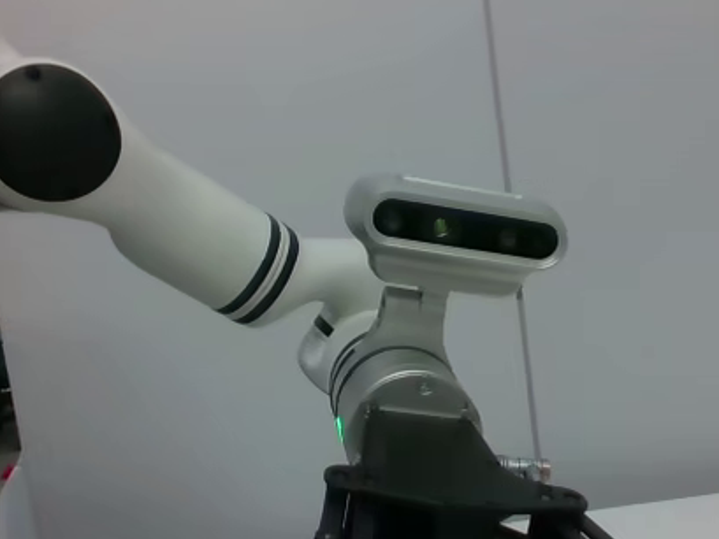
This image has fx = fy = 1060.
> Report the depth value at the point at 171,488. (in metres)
0.90 m
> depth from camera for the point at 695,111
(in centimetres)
86 cm
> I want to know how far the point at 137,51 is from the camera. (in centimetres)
87 cm
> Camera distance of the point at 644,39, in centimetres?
86 cm
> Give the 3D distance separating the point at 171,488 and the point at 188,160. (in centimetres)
27 cm
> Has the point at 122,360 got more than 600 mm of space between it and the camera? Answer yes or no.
yes
